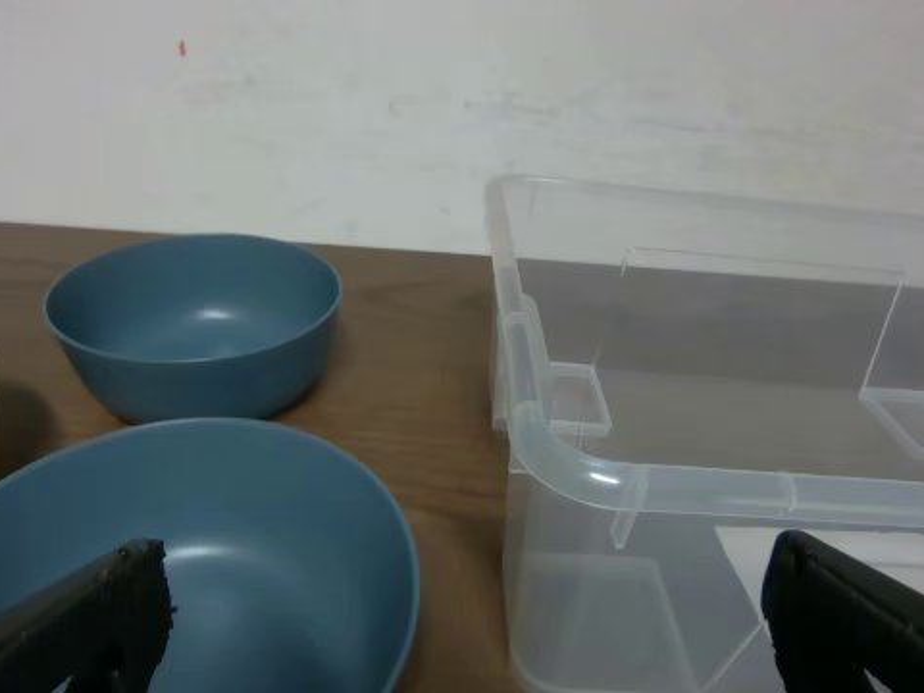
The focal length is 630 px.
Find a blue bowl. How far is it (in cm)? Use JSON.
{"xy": [191, 318], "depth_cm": 44.1}
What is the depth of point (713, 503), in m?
0.16
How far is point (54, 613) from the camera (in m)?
0.07
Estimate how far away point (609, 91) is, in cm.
52.9
